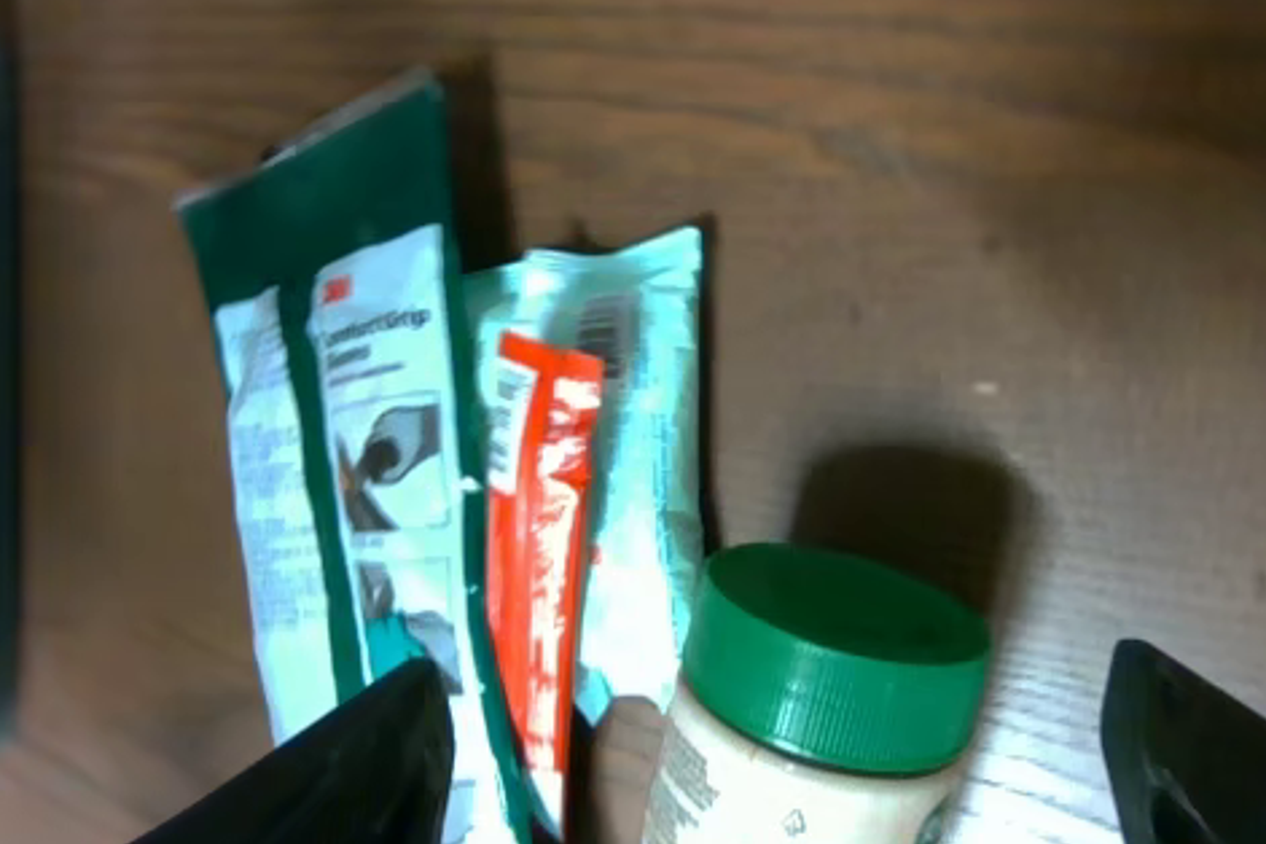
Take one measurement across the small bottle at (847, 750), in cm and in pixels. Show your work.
Physical size ≈ 6.1 cm
Edges: (670, 709), (957, 777)
Apparent size = √((957 - 670)² + (777 - 709)²) = 295 px
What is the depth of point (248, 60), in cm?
31.2
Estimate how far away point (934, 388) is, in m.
0.219
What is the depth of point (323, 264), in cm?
27.3
